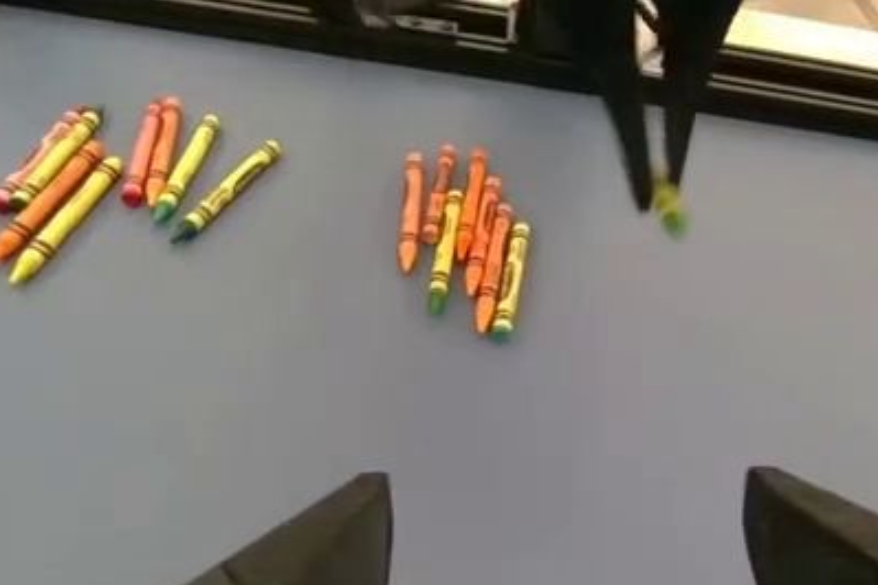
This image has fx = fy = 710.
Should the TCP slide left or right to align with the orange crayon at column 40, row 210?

left

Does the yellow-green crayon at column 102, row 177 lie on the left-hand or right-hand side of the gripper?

left

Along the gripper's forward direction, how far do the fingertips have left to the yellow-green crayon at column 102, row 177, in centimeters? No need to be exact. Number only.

27

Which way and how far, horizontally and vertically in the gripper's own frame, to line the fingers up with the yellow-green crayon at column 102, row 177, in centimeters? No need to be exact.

left by 21 / up by 3

